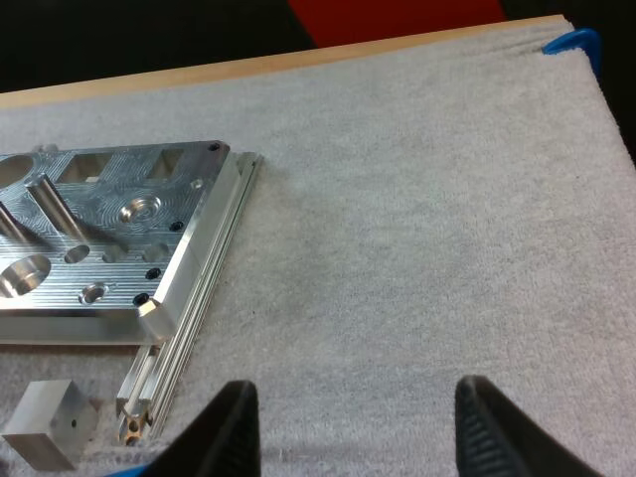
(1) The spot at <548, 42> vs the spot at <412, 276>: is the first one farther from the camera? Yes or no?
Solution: Yes.
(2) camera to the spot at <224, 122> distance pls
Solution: 0.639 m.
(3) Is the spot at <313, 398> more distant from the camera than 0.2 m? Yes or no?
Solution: Yes.
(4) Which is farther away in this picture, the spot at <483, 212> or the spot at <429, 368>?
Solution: The spot at <483, 212>.
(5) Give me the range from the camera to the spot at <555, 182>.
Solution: 0.474 m.
